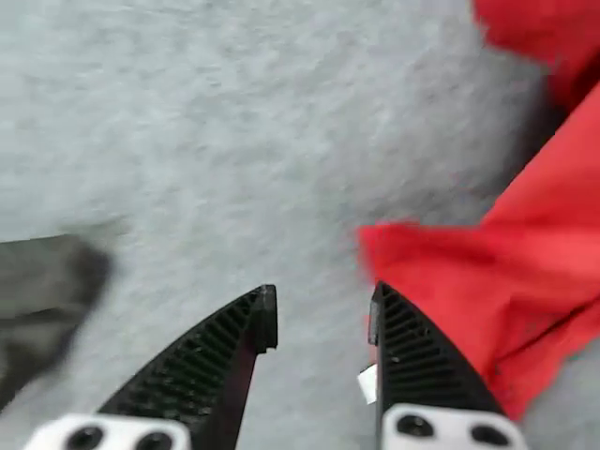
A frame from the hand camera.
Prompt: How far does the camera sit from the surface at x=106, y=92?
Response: about 0.228 metres

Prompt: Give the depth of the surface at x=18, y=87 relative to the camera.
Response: about 0.229 metres

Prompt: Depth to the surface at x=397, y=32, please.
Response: about 0.234 metres

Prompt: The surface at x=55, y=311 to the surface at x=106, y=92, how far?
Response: about 0.115 metres

